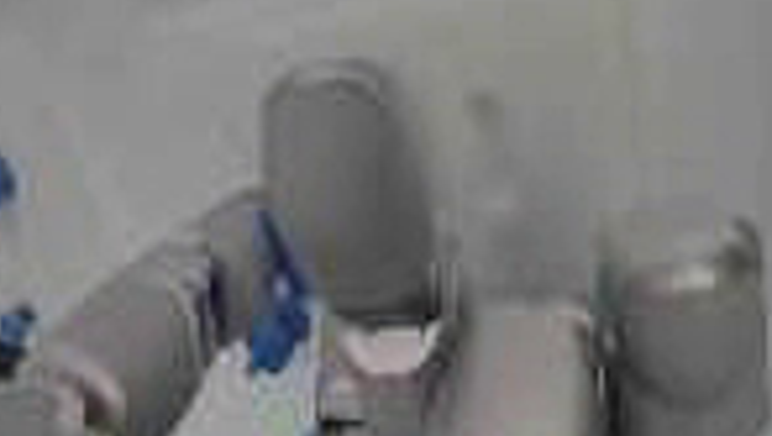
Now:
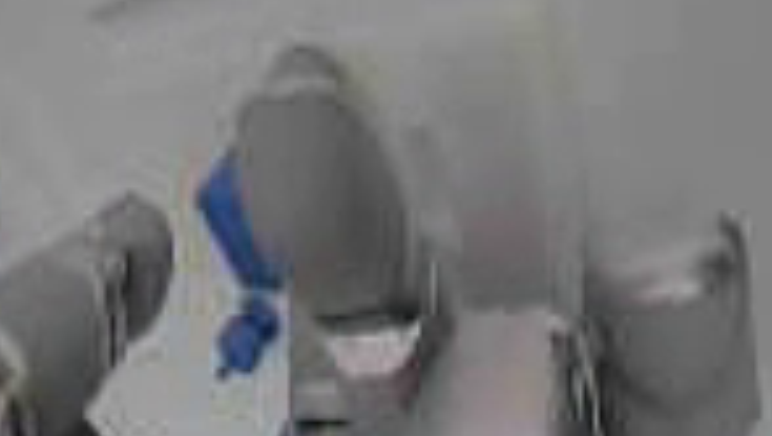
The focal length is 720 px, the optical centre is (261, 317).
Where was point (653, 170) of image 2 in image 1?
[707, 148]
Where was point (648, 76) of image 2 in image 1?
[707, 50]
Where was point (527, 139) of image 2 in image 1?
[590, 108]
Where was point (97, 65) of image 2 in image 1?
[143, 46]
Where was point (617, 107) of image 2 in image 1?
[675, 82]
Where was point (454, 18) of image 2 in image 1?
out of view
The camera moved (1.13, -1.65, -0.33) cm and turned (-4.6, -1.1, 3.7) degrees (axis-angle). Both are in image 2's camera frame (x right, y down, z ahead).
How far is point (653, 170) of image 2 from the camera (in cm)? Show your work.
Same point in image 1: (707, 148)
Lens distortion: too large to triangulate
Estimated depth ≈ 10.3 cm
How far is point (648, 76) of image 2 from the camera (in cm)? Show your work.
Same point in image 1: (707, 50)
Lens distortion: too large to triangulate
Estimated depth ≈ 9.5 cm
